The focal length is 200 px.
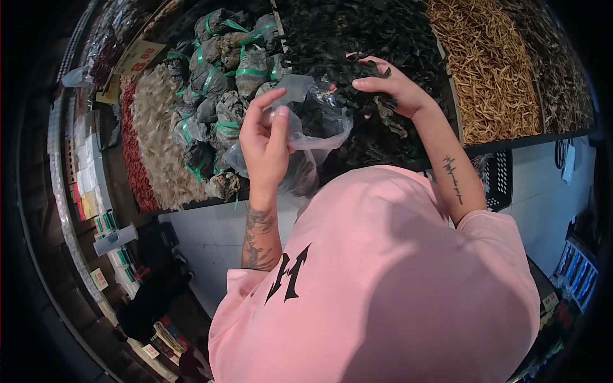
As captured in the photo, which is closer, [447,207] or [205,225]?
[447,207]

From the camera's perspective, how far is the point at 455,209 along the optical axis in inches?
11.37

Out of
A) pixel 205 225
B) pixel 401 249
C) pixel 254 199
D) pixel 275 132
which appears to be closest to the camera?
pixel 401 249

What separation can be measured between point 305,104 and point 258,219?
0.27m

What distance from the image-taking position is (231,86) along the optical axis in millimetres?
405

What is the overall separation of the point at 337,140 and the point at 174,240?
291.8 centimetres

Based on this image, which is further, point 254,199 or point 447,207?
point 447,207

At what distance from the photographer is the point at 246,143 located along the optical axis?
0.23 metres

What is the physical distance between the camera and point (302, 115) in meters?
0.41

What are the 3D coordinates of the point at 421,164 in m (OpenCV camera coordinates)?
(0.283, -0.062, 0.444)

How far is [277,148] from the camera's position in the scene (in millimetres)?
234

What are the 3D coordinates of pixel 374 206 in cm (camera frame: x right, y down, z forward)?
(9.2, 2.6, 27.3)

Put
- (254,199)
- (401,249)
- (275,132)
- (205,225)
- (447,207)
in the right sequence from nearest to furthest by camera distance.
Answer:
(401,249) < (275,132) < (254,199) < (447,207) < (205,225)

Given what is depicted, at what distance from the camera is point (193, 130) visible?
50.1 centimetres

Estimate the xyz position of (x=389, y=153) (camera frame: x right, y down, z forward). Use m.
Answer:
(0.195, -0.086, 0.460)

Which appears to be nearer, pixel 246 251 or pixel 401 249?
pixel 401 249

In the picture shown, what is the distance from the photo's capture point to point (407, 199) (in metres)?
0.30

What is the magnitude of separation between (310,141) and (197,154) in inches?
15.05

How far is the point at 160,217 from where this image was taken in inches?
92.06

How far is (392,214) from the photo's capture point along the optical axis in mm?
251

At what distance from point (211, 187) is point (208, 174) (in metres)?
0.06

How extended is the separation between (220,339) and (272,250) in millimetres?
188

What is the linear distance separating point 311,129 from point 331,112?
5.6 cm
